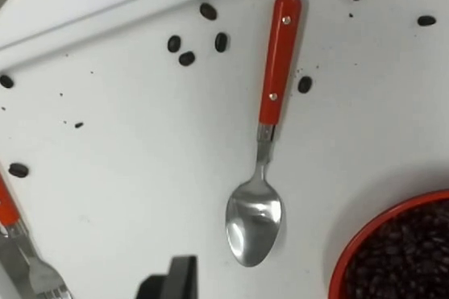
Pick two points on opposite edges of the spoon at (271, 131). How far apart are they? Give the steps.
Actual size ≈ 19.9 cm
Edges: (242, 264), (301, 0)
Apparent size = sqrt((301 - 242)^2 + (264 - 0)^2) = 271 px
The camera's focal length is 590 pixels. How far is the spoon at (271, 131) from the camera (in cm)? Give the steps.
Distance = focal length * actual size / apparent size = 590 * 19.9 / 271 = 43.3 cm
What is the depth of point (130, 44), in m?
0.40
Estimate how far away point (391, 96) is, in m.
0.41
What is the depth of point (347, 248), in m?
0.42
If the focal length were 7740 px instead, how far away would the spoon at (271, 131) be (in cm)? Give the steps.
Distance = focal length * actual size / apparent size = 7740 * 19.9 / 271 = 568.4 cm
